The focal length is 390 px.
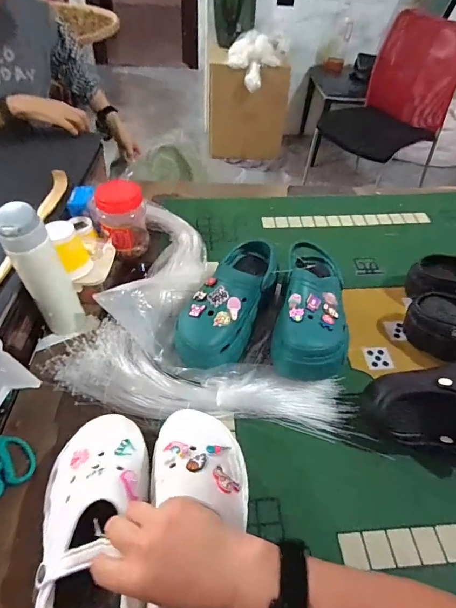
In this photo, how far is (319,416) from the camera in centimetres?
57.7

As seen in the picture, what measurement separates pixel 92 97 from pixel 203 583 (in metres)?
1.31

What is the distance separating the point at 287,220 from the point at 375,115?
1.63m

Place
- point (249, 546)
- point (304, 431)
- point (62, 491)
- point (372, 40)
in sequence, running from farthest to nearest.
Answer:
point (372, 40), point (304, 431), point (62, 491), point (249, 546)

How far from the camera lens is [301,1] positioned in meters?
2.20

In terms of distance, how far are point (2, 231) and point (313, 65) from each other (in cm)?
248.5

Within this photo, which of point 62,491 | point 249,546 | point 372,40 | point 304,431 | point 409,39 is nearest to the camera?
point 249,546

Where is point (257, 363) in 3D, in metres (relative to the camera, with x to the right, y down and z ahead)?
(0.047, 0.095, 0.621)

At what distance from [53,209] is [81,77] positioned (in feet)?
2.11

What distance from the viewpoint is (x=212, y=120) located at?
2299 mm

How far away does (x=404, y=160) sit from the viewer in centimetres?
222.6

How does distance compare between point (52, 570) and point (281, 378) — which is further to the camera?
point (281, 378)

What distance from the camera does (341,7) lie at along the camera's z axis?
2193 mm

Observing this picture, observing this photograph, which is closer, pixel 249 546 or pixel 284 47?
pixel 249 546

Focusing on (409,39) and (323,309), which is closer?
(323,309)

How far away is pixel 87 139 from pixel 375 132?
1794 mm

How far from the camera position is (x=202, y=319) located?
23.63 inches

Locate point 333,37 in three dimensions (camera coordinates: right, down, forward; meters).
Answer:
(0.614, -1.557, 2.311)

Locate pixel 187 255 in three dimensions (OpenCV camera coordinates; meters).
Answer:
(-0.082, -0.098, 0.794)

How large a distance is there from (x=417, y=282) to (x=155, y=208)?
56.4cm

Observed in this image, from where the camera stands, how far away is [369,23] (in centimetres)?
224.9

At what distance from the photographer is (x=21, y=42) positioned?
3.106 feet

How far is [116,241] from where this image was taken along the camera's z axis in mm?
767
